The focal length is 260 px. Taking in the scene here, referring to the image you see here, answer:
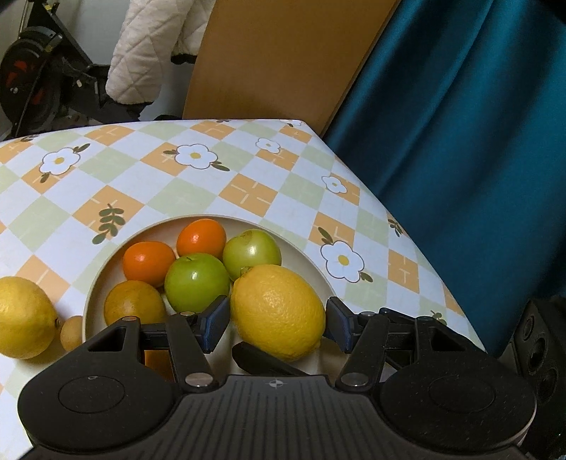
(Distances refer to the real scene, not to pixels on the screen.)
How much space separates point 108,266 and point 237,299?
0.328 feet

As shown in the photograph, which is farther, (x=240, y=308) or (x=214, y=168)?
(x=214, y=168)

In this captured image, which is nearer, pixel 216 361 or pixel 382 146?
pixel 216 361

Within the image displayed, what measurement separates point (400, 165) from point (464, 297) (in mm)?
280

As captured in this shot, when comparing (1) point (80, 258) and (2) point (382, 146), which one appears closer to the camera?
(1) point (80, 258)

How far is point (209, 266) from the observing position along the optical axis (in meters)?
0.166

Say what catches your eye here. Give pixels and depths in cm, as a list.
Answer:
- dull orange fruit (133,306): 13.7 cm
- round cream plate (301,258): 23.4 cm
- checked floral tablecloth (198,184): 28.3 cm
- large yellow lemon (278,311): 13.9 cm

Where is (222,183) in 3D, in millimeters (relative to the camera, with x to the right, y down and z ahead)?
(-63, -65, 298)

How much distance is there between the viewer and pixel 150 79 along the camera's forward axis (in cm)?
53.3

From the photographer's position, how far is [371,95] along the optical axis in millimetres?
450

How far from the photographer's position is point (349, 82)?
0.458 meters

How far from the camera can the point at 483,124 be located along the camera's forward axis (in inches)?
11.90

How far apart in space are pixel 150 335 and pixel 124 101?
2.282 ft

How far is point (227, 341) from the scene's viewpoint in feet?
0.593

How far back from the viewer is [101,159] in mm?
253

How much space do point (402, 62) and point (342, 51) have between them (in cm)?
11.9

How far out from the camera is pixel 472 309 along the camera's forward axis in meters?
0.354

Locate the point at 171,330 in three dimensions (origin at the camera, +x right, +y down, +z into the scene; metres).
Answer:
(-0.039, 0.033, 0.088)
